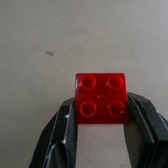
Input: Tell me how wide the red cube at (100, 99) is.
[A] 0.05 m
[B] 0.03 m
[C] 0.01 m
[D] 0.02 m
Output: B
